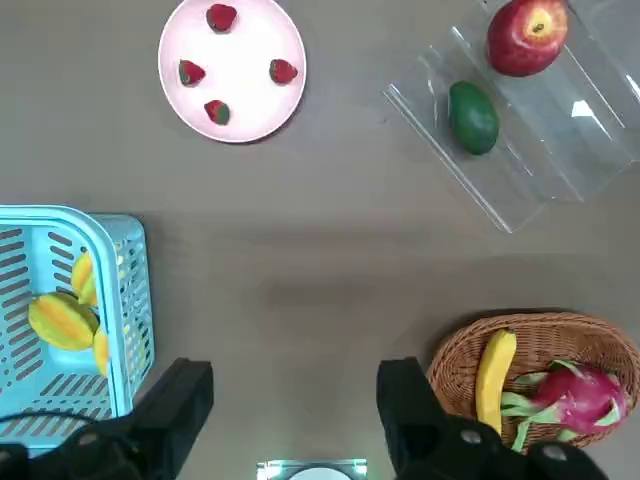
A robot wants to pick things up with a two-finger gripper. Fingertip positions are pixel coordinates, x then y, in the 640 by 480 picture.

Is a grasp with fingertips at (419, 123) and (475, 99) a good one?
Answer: No

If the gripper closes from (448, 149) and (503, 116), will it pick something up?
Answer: Yes

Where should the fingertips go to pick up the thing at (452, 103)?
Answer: [[442, 128], [495, 104]]

